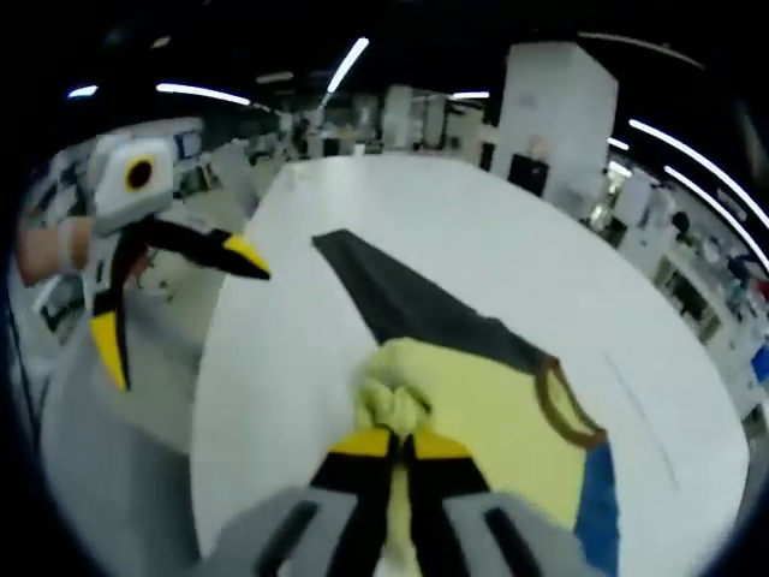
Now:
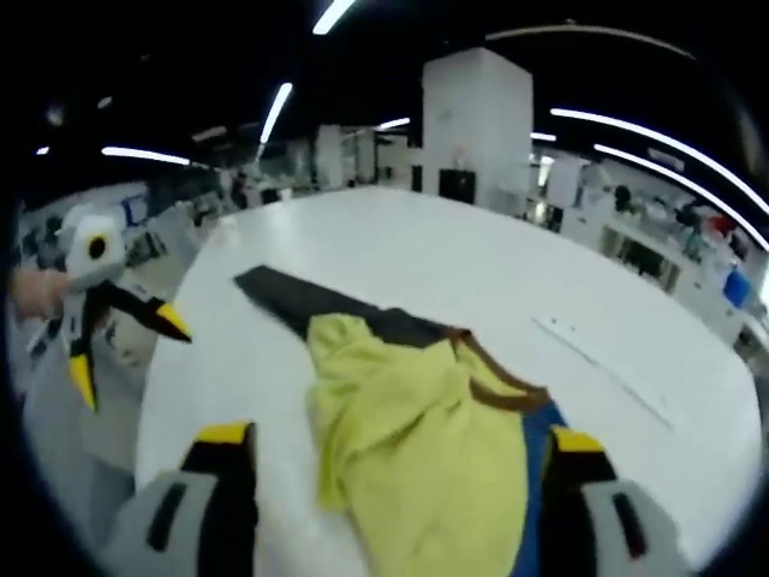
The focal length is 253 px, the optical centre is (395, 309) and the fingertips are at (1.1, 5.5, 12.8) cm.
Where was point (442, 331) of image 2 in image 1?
[537, 356]
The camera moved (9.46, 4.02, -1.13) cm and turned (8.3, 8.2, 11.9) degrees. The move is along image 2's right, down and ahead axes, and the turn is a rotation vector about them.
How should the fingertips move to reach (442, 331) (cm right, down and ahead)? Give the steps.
Match in image 1: (537, 356)
Lens distortion: too large to triangulate
Estimated depth: about 31.8 cm
Right of the camera = (x - centre x) * depth / focal length = (442 - 395) * 31.8 / 253 = 5.9 cm
Down from the camera = (y - centre y) * depth / focal length = (331 - 309) * 31.8 / 253 = 2.8 cm
From the fingertips = (right, down, depth) - fingertips = (5.9, 2.8, 31.8) - (1.1, 5.5, 12.8) = (4.8, -2.7, 19.0) cm
Would the fingertips close on that exact spot? no
